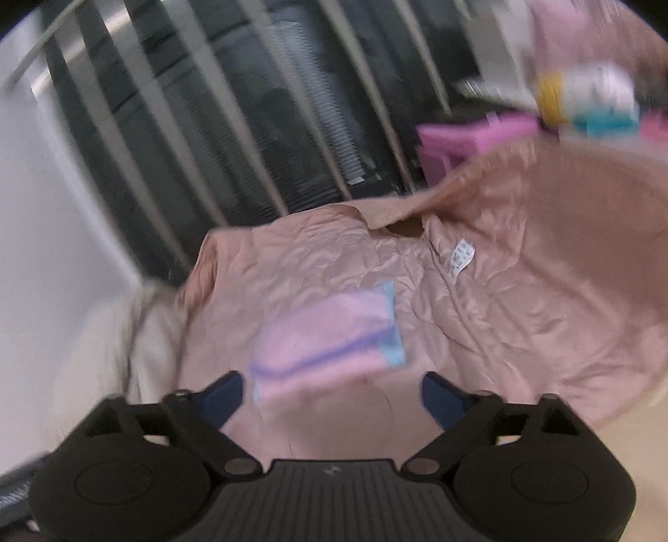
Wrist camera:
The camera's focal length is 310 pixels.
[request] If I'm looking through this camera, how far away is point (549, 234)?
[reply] 255 millimeters
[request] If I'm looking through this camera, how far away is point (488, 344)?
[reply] 207 millimeters
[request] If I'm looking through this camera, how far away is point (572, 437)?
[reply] 54 millimeters
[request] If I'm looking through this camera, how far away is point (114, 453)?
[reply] 49 millimeters
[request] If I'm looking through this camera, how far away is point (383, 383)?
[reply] 255 millimeters
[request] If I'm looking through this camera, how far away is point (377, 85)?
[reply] 490 millimeters
